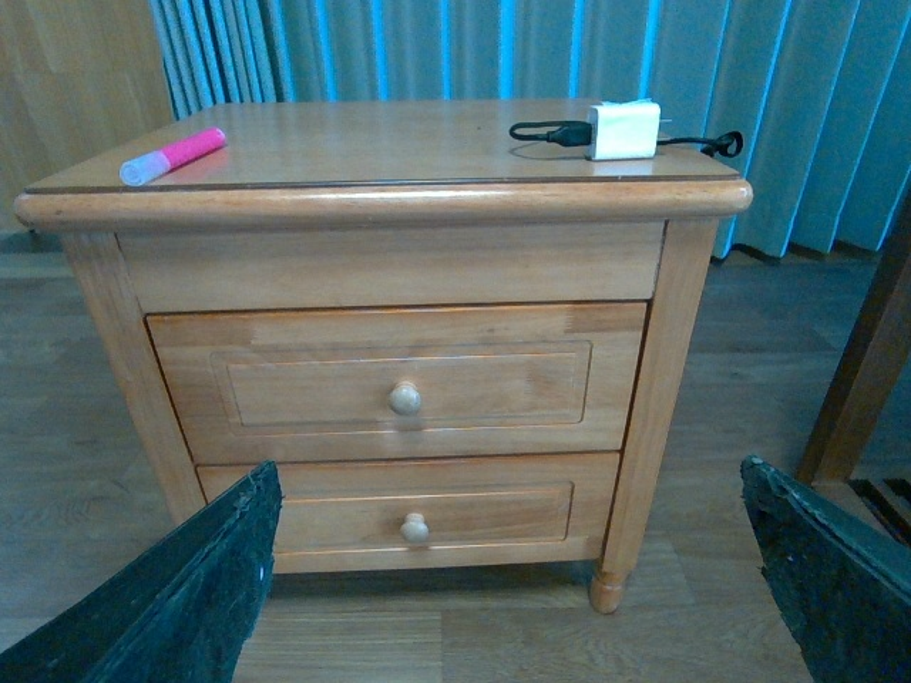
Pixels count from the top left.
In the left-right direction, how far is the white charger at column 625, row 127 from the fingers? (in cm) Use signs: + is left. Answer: -11.3
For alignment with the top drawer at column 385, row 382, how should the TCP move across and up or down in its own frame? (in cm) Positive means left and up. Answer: (+6.6, -17.9)
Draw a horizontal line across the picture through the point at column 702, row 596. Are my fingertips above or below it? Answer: above
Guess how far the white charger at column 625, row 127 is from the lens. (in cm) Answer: 40.8
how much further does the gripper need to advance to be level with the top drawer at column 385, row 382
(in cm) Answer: 30.1
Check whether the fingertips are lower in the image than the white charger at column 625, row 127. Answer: yes
